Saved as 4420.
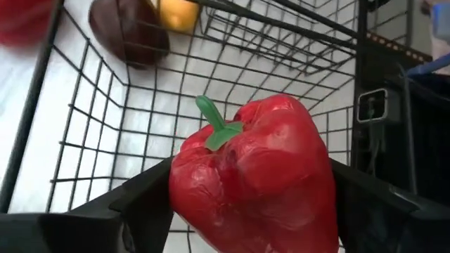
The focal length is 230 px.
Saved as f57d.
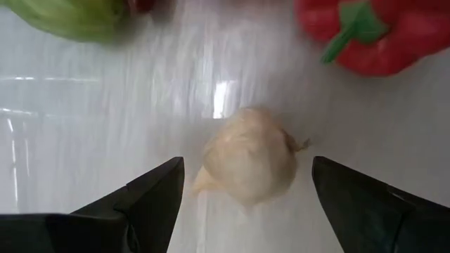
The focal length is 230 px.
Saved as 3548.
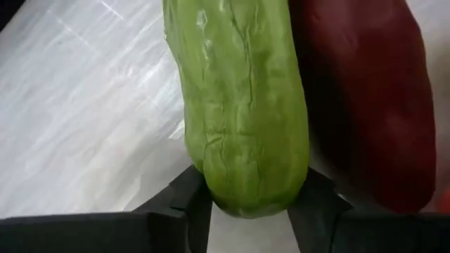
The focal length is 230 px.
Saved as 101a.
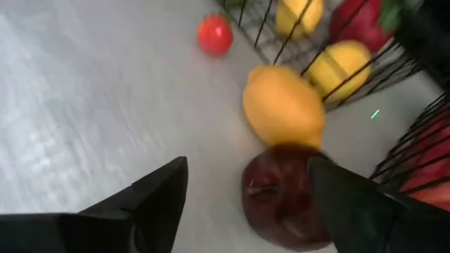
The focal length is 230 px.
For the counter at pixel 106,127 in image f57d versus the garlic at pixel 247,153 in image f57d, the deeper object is the counter.
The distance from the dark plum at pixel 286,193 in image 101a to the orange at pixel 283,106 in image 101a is 6.6 centimeters.
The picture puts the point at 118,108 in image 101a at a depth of 18.0 centimeters.
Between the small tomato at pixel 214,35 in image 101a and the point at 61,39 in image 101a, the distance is 12.7 centimeters.
